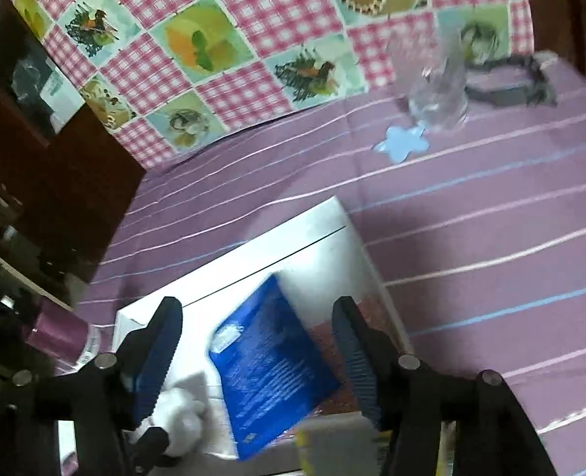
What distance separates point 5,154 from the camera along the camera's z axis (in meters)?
0.593

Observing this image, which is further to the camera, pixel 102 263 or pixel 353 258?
pixel 102 263

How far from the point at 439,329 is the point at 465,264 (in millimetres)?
55

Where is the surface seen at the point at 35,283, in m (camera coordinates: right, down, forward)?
(-1.869, 0.366, 1.607)

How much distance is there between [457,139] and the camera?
10.91 inches

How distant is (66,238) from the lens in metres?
0.960

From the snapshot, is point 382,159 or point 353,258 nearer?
point 353,258

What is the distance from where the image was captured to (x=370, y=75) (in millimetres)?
390

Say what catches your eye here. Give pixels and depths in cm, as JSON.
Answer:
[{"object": "blue flat plastic packet", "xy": [274, 369], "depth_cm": 20.2}]

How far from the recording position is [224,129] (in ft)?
1.651

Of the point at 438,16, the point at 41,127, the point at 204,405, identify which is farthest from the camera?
the point at 41,127

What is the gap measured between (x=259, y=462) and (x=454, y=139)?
346mm

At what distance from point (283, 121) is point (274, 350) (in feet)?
1.209

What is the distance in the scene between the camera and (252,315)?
0.810ft

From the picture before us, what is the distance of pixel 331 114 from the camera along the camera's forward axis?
0.411 metres

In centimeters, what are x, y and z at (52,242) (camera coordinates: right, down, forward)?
(-105.4, 3.3, 102.9)

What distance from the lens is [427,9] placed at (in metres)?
0.275

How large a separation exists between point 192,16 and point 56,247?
125.3 cm
